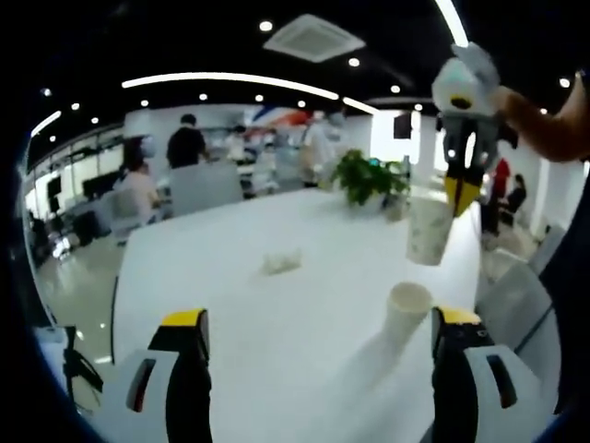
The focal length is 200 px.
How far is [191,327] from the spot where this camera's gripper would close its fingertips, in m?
0.08

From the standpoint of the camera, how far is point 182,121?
5.830 feet

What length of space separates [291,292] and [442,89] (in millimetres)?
447

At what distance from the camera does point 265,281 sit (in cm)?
45.6

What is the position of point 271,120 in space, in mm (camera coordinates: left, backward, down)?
(1272, -5091, -3128)

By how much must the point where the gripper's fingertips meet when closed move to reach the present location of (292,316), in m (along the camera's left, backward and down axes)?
(0.041, -0.232, 0.124)

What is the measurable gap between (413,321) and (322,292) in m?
0.23

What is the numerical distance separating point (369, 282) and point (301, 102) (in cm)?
654.7

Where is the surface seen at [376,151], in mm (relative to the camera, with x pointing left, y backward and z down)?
(-2006, -5843, -2432)

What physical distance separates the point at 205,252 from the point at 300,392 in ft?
1.68

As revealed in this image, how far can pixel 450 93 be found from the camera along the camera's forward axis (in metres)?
0.12

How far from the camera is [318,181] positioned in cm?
161.1

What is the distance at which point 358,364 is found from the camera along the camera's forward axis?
25.3 centimetres

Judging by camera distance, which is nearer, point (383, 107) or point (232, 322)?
point (232, 322)

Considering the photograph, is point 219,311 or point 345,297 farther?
point 345,297

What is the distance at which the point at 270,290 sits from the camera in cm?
42.6

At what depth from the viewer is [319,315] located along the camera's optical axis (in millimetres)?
361

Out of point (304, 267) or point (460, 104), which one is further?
point (304, 267)

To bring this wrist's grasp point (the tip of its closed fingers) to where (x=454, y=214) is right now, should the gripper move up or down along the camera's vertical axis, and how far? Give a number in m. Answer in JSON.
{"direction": "up", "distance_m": 0.065}

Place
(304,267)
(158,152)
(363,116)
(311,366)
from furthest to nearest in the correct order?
(363,116) → (158,152) → (304,267) → (311,366)

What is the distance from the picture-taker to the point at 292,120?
18.115 feet

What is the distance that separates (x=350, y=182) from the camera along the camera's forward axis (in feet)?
2.90

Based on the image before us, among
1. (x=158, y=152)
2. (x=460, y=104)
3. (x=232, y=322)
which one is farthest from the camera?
(x=158, y=152)

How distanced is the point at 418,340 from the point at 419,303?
10.6cm

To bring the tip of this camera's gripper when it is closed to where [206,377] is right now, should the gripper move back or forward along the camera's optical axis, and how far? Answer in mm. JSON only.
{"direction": "back", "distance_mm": 63}

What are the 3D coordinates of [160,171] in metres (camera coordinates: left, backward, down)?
(3.611, -3.426, -1.306)

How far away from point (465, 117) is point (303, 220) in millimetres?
746
